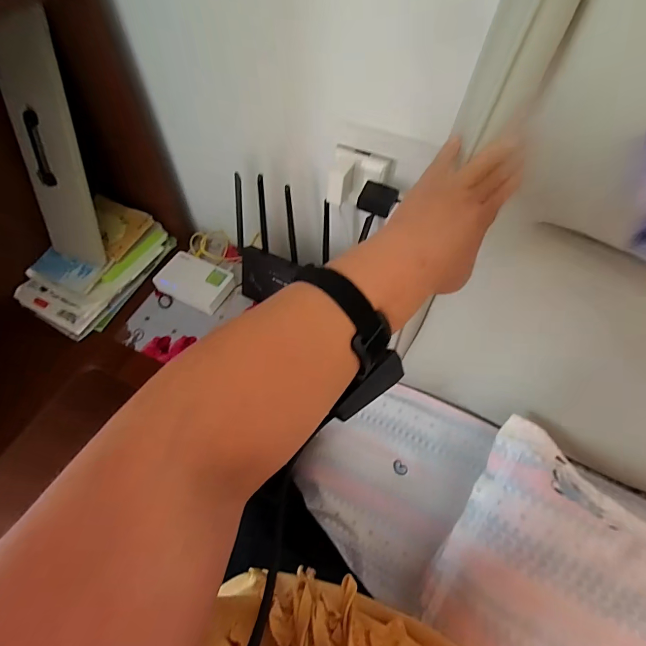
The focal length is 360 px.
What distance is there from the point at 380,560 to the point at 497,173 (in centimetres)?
54.9

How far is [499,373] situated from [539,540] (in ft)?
0.737

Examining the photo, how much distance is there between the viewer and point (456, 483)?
60.2 cm

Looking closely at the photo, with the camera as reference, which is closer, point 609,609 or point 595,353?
point 609,609

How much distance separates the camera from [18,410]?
74.8 centimetres

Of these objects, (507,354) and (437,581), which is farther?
(507,354)

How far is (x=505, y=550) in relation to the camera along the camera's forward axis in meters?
0.436

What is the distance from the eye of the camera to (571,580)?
40.3 cm

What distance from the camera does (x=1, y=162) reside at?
67.1 cm

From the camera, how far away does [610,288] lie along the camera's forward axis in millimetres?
462

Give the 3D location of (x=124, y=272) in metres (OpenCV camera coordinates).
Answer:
(-0.450, -0.112, 0.815)

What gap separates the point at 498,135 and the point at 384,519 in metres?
0.546

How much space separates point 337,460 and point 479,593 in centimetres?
27.5

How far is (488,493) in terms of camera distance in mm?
480

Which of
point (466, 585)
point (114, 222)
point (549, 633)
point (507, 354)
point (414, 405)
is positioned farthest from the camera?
point (114, 222)

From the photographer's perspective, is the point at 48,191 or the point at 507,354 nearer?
the point at 507,354

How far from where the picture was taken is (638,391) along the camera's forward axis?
1.471 feet

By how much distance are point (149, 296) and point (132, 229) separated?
0.157 metres

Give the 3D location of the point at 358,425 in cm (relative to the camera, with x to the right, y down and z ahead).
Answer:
(6.4, 18.7, 65.3)

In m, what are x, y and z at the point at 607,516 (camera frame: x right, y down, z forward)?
(0.362, 0.249, 0.466)

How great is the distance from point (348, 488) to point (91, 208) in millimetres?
720

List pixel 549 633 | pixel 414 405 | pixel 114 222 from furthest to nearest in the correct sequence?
1. pixel 114 222
2. pixel 414 405
3. pixel 549 633

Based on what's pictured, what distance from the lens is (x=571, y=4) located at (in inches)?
10.83
